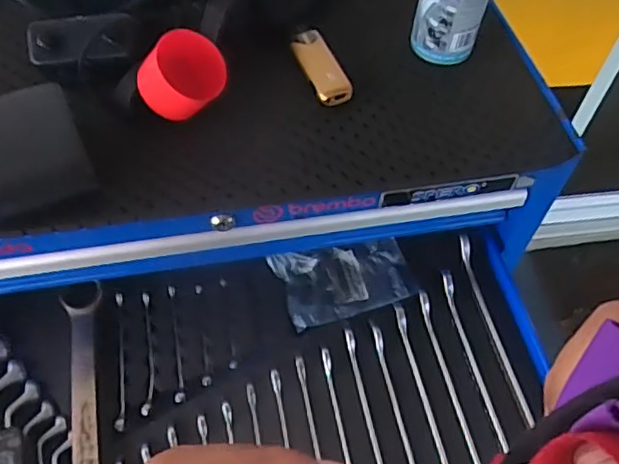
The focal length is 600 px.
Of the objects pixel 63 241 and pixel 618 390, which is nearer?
pixel 618 390

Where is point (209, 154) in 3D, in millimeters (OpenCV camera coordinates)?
(-89, -70, 539)

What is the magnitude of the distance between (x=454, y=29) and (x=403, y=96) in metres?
0.081

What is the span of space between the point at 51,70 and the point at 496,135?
1.397 ft

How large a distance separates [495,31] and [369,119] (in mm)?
188

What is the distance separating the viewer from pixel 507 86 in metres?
0.609

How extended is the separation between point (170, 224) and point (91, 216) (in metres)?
0.064

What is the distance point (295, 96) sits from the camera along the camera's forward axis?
581mm

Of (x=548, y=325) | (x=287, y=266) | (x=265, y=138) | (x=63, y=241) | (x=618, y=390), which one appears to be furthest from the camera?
(x=548, y=325)

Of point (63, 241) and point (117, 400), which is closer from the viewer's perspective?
point (63, 241)

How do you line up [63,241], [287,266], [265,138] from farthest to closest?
1. [287,266]
2. [265,138]
3. [63,241]

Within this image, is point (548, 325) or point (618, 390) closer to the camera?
point (618, 390)

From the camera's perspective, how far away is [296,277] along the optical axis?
2.098 ft

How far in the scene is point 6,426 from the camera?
21.21 inches

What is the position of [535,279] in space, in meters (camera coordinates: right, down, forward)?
(0.605, 0.127, 1.611)

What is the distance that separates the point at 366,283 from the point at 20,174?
343 millimetres

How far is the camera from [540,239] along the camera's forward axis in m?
1.583

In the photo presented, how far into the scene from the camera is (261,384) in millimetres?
573

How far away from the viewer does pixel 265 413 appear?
56.1cm

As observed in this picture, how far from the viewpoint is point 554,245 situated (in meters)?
1.597

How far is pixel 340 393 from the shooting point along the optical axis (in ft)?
1.889

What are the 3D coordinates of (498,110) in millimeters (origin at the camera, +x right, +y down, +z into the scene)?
(187, -120, 593)

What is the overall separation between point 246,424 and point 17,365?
22.8 cm
